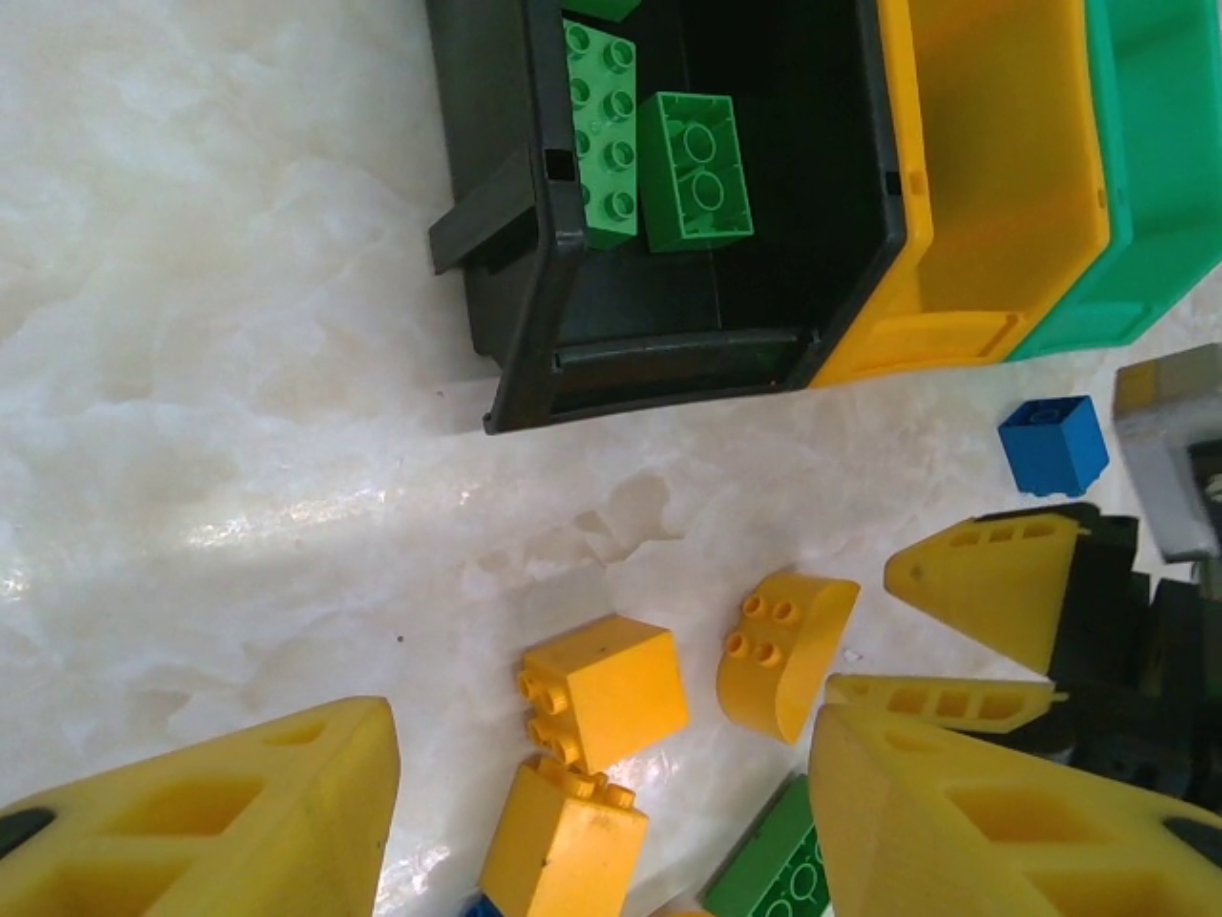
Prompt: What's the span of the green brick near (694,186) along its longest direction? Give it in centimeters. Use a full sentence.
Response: Tip to tip, the green brick near (694,186) measures about 5.0 centimeters.

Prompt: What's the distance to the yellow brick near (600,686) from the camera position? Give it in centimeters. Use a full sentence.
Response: The yellow brick near (600,686) has a depth from the camera of 22.1 centimeters.

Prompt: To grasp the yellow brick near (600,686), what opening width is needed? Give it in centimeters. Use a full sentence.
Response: Width-wise, the yellow brick near (600,686) comes in at 5.1 centimeters.

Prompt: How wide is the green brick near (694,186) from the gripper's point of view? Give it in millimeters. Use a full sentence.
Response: To fit around the green brick near (694,186), the fingers should spread 35 millimeters.

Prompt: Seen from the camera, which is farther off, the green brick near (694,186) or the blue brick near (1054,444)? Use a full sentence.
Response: Of the green brick near (694,186) and the blue brick near (1054,444), the more remote from the camera is the blue brick.

